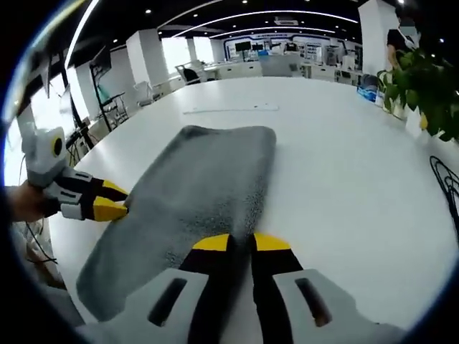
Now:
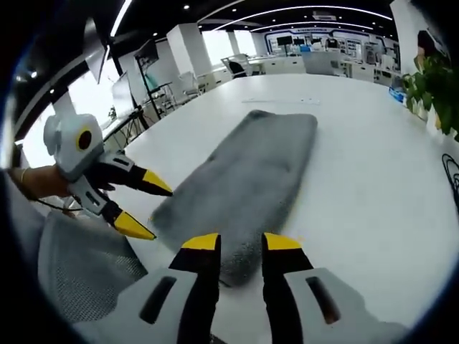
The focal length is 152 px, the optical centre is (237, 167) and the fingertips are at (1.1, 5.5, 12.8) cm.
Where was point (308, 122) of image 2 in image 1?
[262, 139]
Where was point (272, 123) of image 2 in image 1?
[212, 141]
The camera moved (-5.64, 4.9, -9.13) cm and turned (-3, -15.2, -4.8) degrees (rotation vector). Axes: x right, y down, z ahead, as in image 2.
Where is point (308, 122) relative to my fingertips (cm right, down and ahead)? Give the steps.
Same point in image 1: (262, 139)
Lens distortion: too large to triangulate
Depth by eye ≈ 28.7 cm
Right of the camera ≈ 15.1 cm
Down from the camera ≈ -9.4 cm
Offset = (right, down, depth) - fingertips = (15.1, -9.4, 28.7) - (1.1, 5.5, 12.8) = (14.0, -14.9, 15.9) cm
If I closed now, would that point be between the fingertips? no
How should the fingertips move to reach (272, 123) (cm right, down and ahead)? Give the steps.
Same point in image 1: (212, 141)
Lens distortion: too large to triangulate
Depth by eye ≈ 33.0 cm
Right of the camera ≈ 8.1 cm
Down from the camera ≈ -10.0 cm
Offset = (right, down, depth) - fingertips = (8.1, -10.0, 33.0) - (1.1, 5.5, 12.8) = (7.0, -15.5, 20.2) cm
If I closed now, would that point be between the fingertips? no
